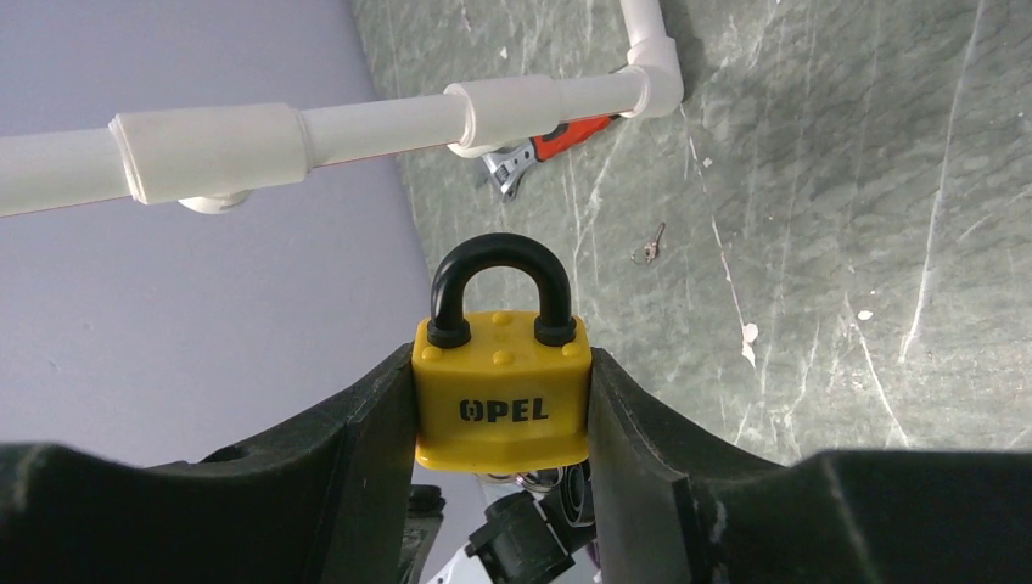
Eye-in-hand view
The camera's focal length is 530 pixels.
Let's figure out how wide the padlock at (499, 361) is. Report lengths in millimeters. Roughly 43 millimeters.
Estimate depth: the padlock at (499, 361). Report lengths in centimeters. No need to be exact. About 13 centimeters from the camera.
